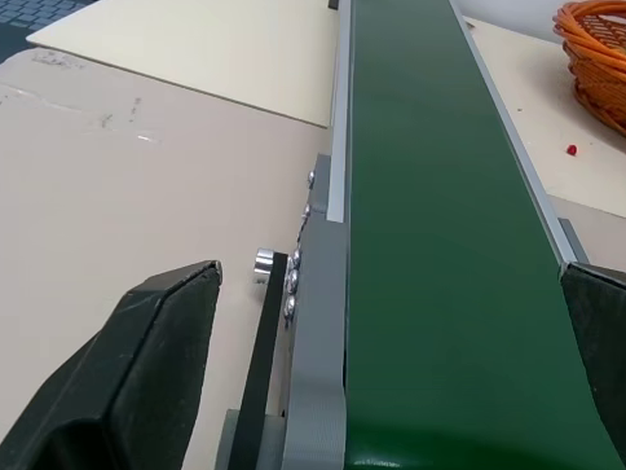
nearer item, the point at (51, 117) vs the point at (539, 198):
point at (539, 198)
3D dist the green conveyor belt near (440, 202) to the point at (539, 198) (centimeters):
5.4
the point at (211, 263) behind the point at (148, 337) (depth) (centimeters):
3.3
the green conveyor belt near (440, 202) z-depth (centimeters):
19.1
